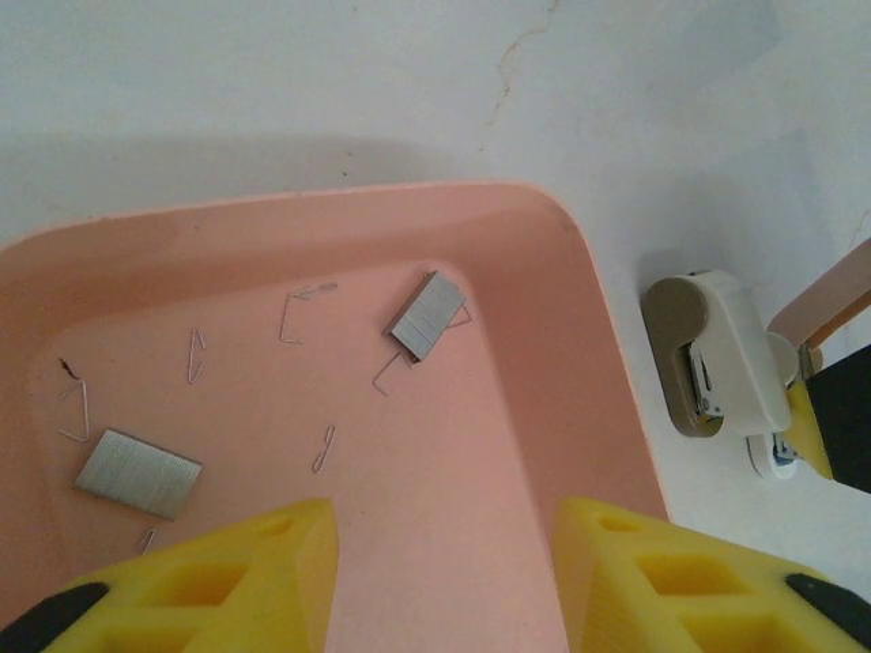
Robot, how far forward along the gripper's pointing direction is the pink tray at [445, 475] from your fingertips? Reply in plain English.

Counting only the direction the gripper points, the pink tray is ahead of the jaw tips by 4.9 cm.

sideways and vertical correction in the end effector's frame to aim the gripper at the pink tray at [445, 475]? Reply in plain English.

In the end effector's frame, pointing the fingers straight at the pink tray at [445, 475] calls for a shift of 0.1 cm right and 3.2 cm down.

